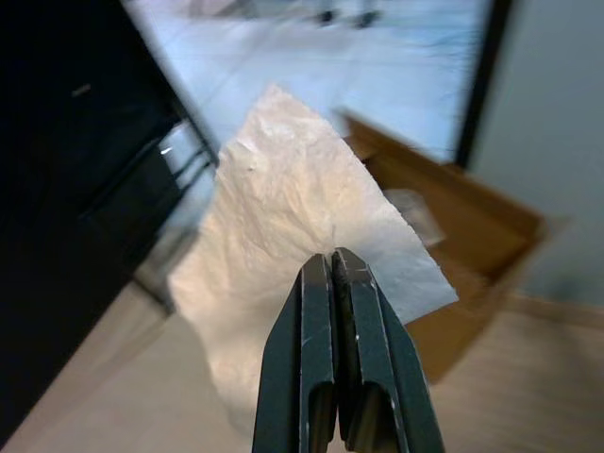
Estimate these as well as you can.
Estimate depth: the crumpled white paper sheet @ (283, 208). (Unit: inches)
4.7 inches
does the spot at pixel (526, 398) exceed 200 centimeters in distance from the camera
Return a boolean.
false
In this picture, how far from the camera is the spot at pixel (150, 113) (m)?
0.825 meters
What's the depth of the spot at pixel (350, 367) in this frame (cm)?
6.8 centimeters
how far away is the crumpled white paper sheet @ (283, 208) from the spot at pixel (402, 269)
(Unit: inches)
1.6 inches
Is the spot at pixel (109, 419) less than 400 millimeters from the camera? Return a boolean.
false
